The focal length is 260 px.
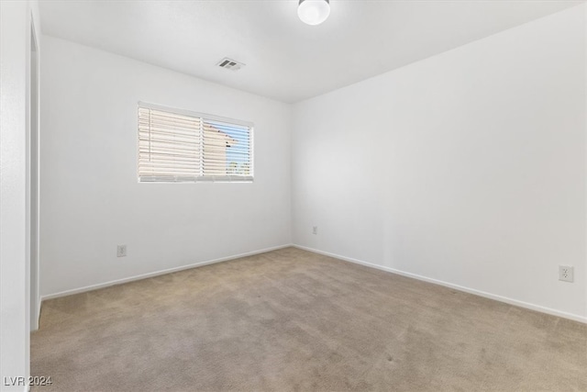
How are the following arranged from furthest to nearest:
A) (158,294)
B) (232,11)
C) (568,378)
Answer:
(158,294), (232,11), (568,378)

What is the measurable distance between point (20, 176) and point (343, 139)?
3.38 m

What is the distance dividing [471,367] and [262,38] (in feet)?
10.0

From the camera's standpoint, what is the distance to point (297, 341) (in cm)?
182

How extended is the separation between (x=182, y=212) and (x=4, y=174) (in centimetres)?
240

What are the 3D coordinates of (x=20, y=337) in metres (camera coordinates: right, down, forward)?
(-1.27, 0.66, 1.21)

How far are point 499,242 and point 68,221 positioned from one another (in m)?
4.21

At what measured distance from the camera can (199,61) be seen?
2996mm

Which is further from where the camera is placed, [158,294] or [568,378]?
[158,294]

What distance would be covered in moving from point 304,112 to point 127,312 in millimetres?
3654

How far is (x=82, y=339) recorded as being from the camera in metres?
1.84

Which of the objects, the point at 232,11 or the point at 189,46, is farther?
the point at 189,46

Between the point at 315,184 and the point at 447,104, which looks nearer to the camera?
the point at 447,104

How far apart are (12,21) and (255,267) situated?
3.00m

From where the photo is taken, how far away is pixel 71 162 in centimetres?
259

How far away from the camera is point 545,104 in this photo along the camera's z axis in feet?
7.36

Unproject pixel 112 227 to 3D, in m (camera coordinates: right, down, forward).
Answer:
(-1.98, 0.34, 2.84)

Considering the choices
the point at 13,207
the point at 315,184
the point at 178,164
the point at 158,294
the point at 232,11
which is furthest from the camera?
the point at 315,184

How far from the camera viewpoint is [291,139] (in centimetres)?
468

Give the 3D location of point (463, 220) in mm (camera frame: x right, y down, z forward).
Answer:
(1771, 258, 2711)

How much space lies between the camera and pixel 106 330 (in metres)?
1.95

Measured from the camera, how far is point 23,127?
50.6 inches

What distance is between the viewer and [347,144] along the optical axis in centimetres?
379
